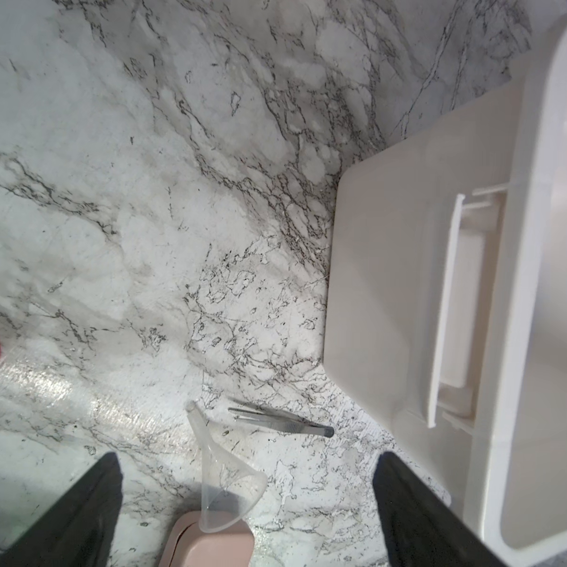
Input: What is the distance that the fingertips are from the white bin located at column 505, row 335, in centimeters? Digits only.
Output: 11.9
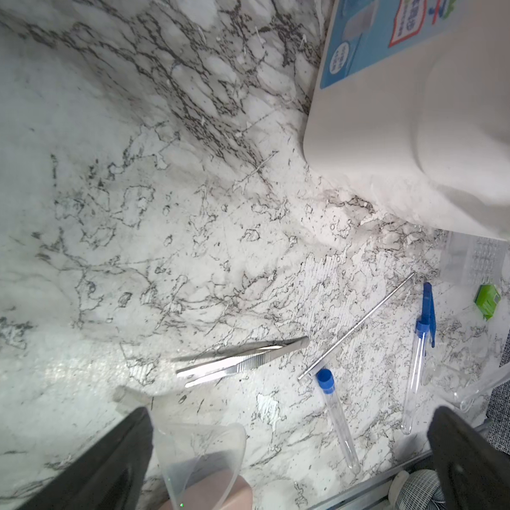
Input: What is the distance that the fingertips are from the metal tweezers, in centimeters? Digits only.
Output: 13.1
